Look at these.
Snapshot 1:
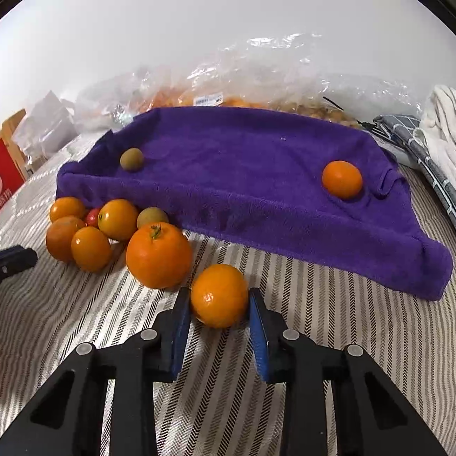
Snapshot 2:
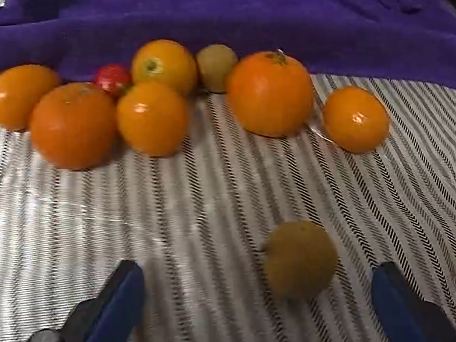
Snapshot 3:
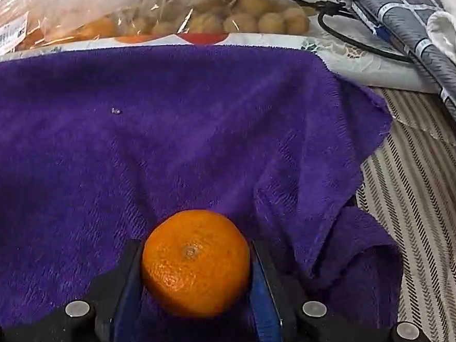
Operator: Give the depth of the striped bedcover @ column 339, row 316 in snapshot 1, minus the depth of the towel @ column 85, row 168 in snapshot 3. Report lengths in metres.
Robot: -0.053 m
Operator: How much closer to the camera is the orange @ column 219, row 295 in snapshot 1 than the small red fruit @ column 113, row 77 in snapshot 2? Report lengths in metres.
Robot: 0.055 m
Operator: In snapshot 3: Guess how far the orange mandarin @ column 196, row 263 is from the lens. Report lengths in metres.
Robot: 0.099 m
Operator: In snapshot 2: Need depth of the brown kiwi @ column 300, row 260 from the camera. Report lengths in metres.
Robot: 0.119 m
